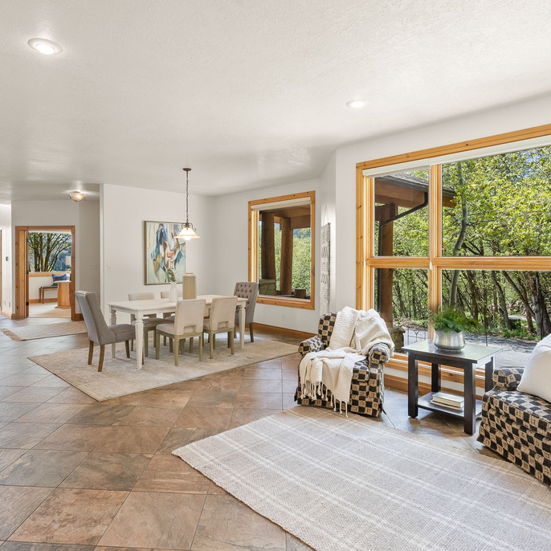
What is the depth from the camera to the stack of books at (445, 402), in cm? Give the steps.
Edge pixels: (432, 396), (464, 404)
True size parallel to the image plane ≈ 27.3 cm
Size in pixels = √((464 - 432)² + (404 - 396)²) = 33 px
Focal length ≈ 410 px
Distance from the camera = focal length · true size / size in pixels = 410 · 27.3 / 33 = 339.2 cm
